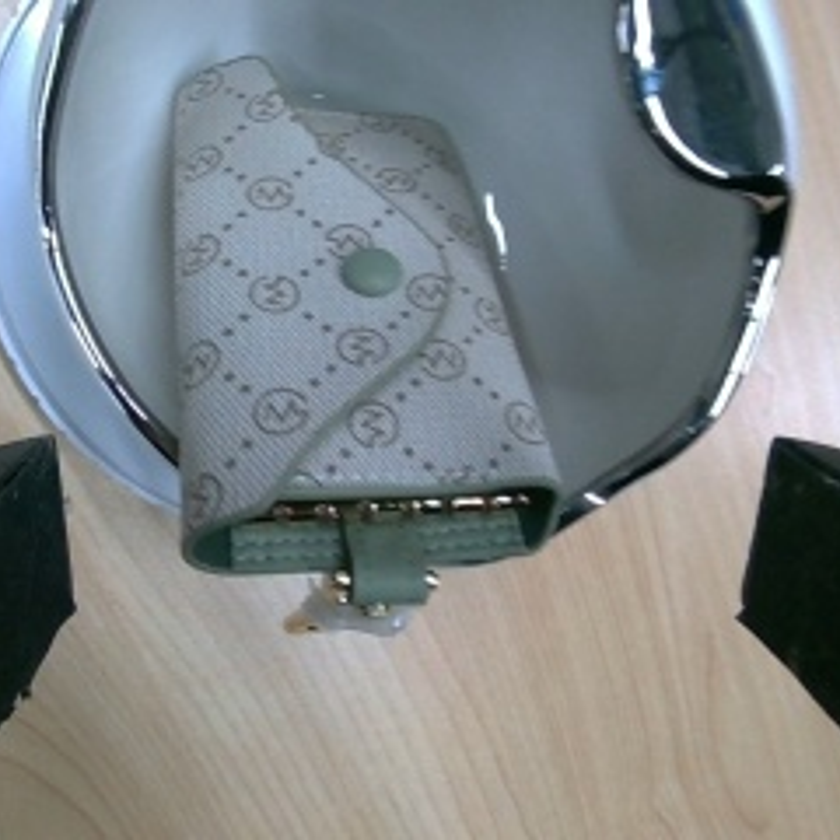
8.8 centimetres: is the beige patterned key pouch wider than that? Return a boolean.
false
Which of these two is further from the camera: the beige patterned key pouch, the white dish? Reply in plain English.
The white dish is deeper.
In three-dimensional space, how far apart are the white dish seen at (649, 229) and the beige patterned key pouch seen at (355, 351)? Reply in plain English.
Estimated: 7 centimetres.
